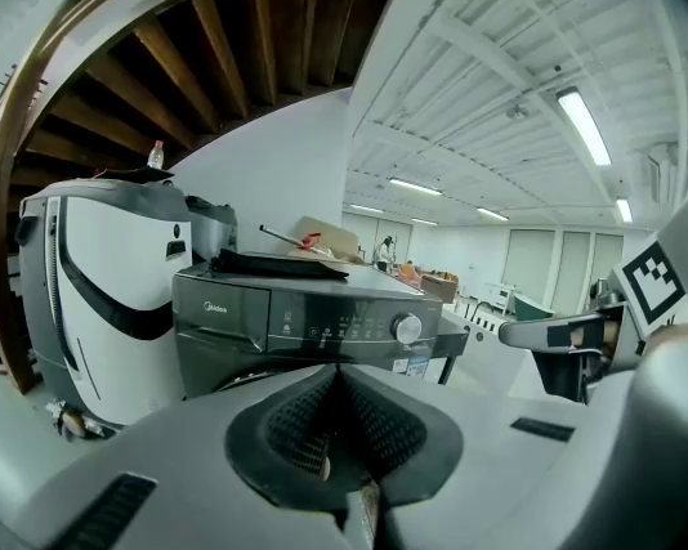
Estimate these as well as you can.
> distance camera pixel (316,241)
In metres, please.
1.32 meters
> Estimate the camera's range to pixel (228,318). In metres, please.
0.34 meters
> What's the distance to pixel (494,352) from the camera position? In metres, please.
1.77 meters
